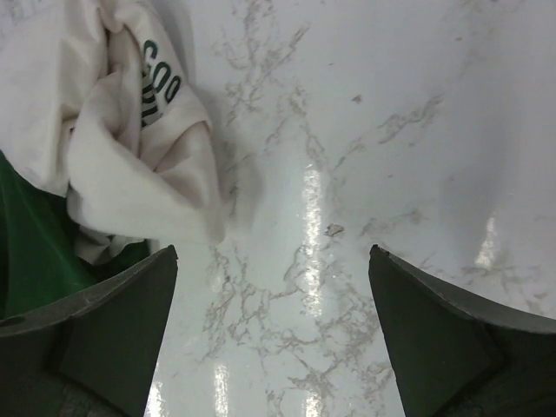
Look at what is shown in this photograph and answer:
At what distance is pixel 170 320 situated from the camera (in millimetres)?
301

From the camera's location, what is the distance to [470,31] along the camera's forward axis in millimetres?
172

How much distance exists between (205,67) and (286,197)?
114 millimetres

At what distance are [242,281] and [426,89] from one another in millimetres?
178

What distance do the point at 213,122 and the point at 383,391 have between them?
219 millimetres

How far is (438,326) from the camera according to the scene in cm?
8.7

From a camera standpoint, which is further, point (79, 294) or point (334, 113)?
point (334, 113)

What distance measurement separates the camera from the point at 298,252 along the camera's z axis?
0.234 m

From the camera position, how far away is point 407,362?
0.107 m

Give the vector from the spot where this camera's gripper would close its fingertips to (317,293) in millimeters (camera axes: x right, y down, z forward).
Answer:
(30, 36, 82)

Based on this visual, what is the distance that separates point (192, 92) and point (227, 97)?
27 millimetres

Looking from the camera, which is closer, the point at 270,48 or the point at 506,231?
the point at 506,231

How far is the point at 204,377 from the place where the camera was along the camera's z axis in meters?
0.291

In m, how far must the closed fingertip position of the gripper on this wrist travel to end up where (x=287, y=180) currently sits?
0.091

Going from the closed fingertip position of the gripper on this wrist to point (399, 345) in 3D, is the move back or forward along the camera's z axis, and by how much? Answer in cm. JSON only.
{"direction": "back", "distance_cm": 3.4}

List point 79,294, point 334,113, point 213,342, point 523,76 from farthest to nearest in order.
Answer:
point 213,342, point 334,113, point 523,76, point 79,294

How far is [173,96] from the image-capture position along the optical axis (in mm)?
245

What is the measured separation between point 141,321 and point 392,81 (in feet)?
0.575

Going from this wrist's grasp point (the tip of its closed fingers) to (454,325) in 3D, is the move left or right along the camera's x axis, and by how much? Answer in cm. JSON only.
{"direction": "right", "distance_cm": 4.4}

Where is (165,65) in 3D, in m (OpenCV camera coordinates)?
(-0.080, -0.104, 0.244)

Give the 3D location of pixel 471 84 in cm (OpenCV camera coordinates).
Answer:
(10.1, -6.5, 17.5)

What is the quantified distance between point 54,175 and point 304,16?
7.95 inches

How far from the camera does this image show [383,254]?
0.436 ft

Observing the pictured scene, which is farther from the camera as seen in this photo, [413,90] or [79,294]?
[413,90]

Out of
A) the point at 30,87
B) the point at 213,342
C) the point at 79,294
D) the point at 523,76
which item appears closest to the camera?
the point at 79,294

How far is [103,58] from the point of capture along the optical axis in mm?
239

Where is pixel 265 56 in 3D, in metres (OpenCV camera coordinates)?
(-0.007, -0.102, 0.225)
